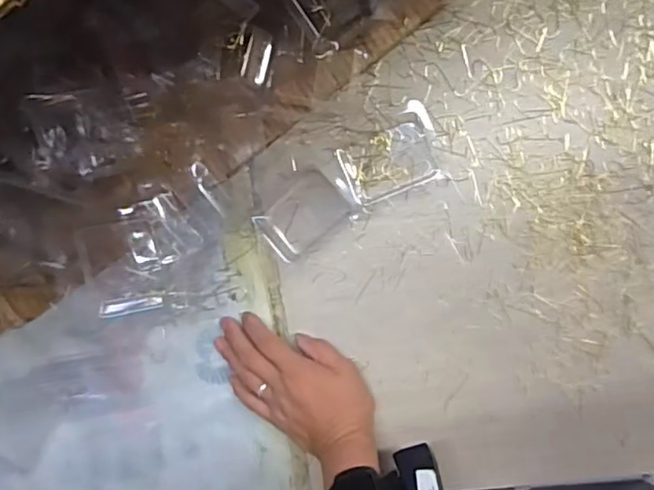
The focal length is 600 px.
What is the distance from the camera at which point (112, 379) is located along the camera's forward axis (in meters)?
0.584

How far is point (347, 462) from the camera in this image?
0.498m

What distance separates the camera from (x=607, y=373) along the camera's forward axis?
19.98 inches

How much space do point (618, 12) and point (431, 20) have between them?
0.157 meters

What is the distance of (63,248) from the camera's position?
549 millimetres

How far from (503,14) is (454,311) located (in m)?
0.263

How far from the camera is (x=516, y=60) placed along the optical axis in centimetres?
51.1

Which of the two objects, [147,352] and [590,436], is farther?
[147,352]

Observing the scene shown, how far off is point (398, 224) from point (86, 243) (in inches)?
10.83

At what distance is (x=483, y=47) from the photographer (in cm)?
51.7

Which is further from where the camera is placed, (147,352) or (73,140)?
(147,352)

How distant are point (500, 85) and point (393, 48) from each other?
0.100 meters

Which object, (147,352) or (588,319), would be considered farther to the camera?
(147,352)

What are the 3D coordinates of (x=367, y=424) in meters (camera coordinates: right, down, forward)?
(0.035, 0.154, 0.519)

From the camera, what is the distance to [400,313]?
542 mm

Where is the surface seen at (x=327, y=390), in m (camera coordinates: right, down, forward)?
(0.001, 0.124, 0.517)

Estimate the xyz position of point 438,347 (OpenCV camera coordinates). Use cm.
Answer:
(10.0, 9.1, 53.6)

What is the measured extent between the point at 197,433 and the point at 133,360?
92mm

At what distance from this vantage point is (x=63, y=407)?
59.4 cm

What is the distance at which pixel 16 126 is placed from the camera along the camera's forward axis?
51.7 cm

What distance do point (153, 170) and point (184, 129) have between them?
0.045 metres
